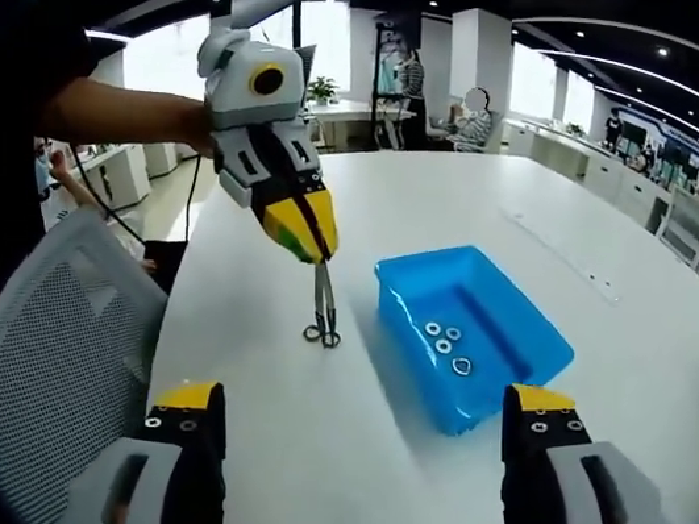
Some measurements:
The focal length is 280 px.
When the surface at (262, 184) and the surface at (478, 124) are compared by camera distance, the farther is the surface at (478, 124).
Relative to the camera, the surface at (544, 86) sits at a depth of 352.0 centimetres.
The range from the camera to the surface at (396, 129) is 226.7 centimetres.
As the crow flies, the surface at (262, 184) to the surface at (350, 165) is 57.0 centimetres.
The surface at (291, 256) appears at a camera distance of 36.5 centimetres.
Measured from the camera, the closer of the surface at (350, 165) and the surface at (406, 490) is the surface at (406, 490).
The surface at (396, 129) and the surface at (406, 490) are 254.3 centimetres apart.
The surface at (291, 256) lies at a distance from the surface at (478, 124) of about 216.9 centimetres.
